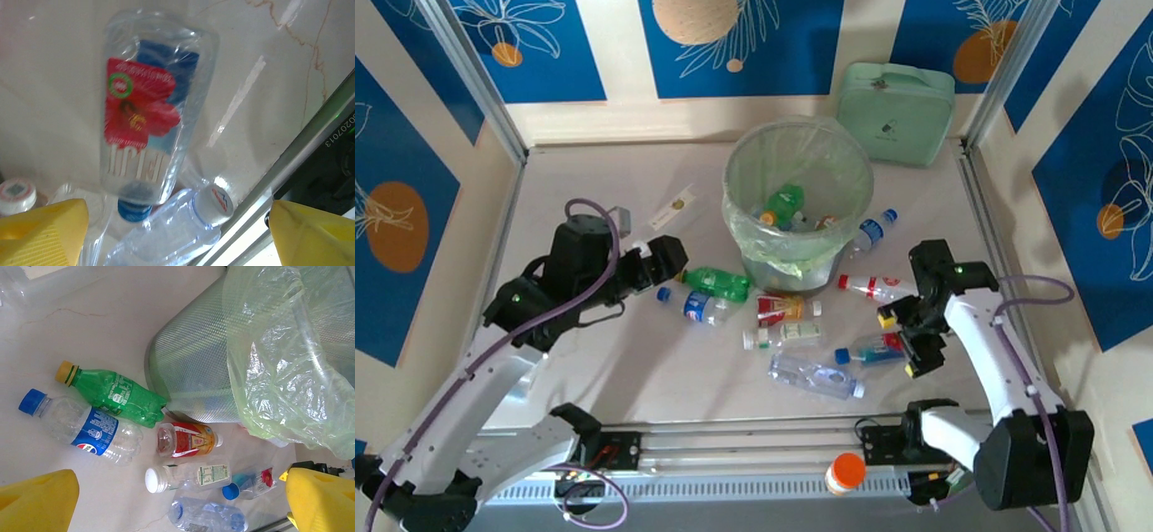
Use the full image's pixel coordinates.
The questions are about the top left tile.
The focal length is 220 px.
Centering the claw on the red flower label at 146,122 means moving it 17 mm to the left and 25 mm up.
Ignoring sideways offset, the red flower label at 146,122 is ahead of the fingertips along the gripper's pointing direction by 37 mm.
